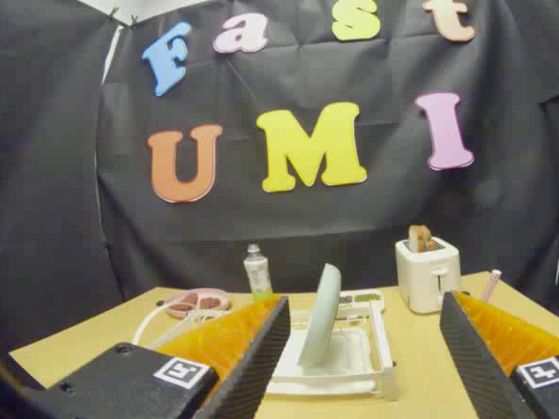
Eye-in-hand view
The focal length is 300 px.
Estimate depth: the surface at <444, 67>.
86.2 centimetres
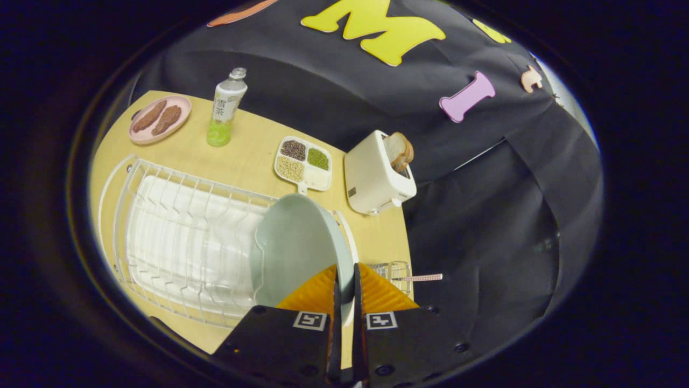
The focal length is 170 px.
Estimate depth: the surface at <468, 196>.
73.6 centimetres
